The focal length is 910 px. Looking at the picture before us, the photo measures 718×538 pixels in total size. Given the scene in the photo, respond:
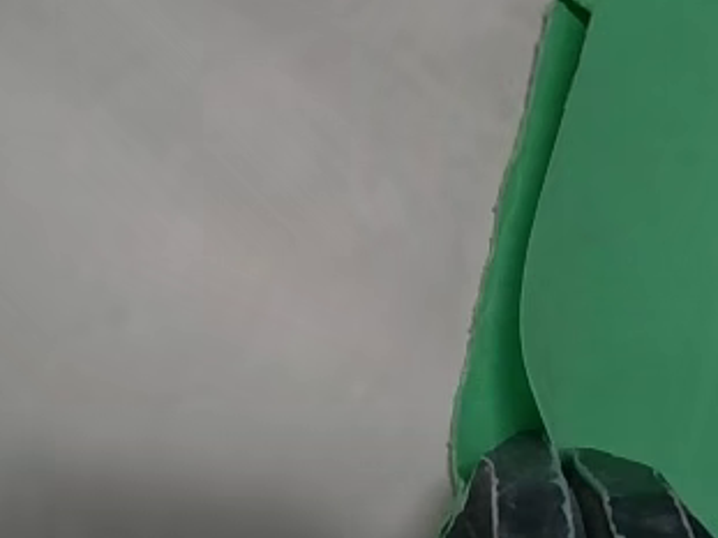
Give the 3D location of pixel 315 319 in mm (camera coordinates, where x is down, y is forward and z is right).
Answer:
(6, 98, -4)

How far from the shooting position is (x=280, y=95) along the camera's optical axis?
0.10 m

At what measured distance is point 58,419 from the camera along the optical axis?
0.280ft

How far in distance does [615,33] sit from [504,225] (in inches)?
1.08

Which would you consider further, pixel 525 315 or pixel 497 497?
pixel 525 315

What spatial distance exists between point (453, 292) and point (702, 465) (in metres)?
0.04

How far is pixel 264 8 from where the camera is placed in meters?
0.10

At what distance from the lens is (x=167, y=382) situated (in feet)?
0.29

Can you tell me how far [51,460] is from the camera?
0.09 meters

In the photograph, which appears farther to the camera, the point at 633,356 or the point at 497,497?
the point at 633,356

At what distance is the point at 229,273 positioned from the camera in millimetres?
95

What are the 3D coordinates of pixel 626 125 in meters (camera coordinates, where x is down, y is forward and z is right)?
(-0.018, 0.110, 0.033)

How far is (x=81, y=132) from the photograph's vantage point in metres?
0.09

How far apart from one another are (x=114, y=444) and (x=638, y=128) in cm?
7.0

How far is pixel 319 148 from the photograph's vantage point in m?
0.10

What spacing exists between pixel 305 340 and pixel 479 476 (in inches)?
1.04

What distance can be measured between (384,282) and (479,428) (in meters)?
0.02

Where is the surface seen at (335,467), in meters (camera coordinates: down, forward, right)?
(0.021, 0.096, -0.002)

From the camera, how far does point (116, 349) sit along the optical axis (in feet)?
0.29

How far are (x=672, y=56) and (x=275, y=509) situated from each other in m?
0.07
